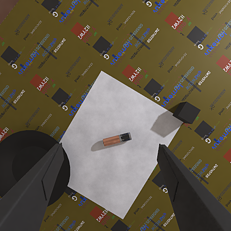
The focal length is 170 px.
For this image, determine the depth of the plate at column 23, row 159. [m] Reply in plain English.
The range from the camera to the plate at column 23, row 159 is 0.389m.
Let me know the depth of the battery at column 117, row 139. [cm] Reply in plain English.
The battery at column 117, row 139 has a depth from the camera of 37.6cm.
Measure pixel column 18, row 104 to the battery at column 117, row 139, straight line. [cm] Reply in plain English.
Between pixel column 18, row 104 and the battery at column 117, row 139, the distance is 25.1cm.
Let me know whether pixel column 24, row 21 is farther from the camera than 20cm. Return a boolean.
True
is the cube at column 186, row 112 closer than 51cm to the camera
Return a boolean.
True
